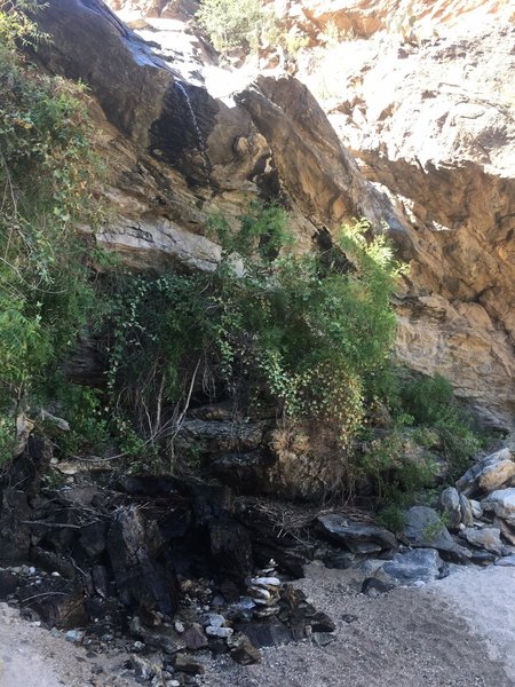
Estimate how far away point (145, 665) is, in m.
4.109
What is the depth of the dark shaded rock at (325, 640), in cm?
475.4
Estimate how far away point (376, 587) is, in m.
5.660
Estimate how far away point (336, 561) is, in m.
6.270
